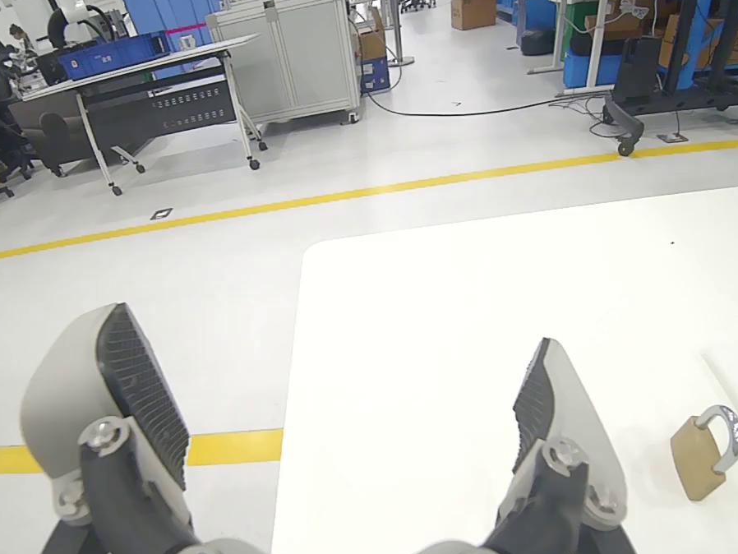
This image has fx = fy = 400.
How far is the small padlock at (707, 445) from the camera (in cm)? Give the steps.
Physical size ≈ 4.1 cm
Edge pixels: (692, 415), (724, 480)
Apparent size = √((724 − 692)² + (480 − 415)²) = 72 px
Depth = focal length × physical size ÷ apparent size = 400 × 4.1 ÷ 72 = 22.8 cm
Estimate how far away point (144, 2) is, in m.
3.300
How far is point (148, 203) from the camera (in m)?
2.376
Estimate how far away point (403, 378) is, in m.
0.344
